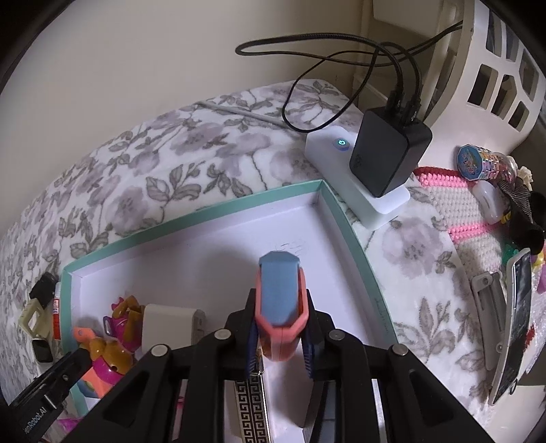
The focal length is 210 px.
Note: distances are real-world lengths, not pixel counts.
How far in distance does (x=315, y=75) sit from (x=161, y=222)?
0.404m

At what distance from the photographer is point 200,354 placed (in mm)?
65

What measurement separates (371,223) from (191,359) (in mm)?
168

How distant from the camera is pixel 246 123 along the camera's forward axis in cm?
25.2

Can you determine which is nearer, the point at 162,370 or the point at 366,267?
the point at 162,370

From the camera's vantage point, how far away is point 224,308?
0.153 m

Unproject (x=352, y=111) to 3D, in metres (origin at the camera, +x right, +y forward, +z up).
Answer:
(0.117, 0.266, 0.199)

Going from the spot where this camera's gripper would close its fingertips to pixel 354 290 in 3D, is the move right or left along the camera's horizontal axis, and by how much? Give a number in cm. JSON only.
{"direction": "right", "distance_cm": 5.9}

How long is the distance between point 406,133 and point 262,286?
0.406 feet

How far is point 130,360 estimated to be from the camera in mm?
115

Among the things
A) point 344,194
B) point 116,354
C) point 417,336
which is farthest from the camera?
point 344,194

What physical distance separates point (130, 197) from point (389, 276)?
0.293 m

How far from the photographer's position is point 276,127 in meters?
0.244

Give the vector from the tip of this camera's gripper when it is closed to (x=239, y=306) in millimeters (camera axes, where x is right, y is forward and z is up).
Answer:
(-29, 23, -14)

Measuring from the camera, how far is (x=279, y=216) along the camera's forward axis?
184 millimetres

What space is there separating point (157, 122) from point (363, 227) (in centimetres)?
36.1

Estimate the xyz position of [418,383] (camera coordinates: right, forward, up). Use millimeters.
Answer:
(49, 47, -50)

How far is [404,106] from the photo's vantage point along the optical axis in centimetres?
9.6

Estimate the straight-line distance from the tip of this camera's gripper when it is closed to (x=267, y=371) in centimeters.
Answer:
5.9

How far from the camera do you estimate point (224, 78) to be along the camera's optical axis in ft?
0.960

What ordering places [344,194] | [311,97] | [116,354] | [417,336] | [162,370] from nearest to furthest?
1. [162,370]
2. [116,354]
3. [417,336]
4. [344,194]
5. [311,97]

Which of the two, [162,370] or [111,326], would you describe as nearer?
[162,370]

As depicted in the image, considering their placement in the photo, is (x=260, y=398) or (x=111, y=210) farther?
(x=111, y=210)

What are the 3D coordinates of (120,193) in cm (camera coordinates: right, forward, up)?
(-20.5, 21.4, 6.1)

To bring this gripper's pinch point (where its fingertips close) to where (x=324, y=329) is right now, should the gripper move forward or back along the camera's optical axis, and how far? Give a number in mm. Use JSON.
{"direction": "back", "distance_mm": 45}

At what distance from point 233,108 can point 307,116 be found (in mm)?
113

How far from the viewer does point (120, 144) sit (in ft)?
0.878
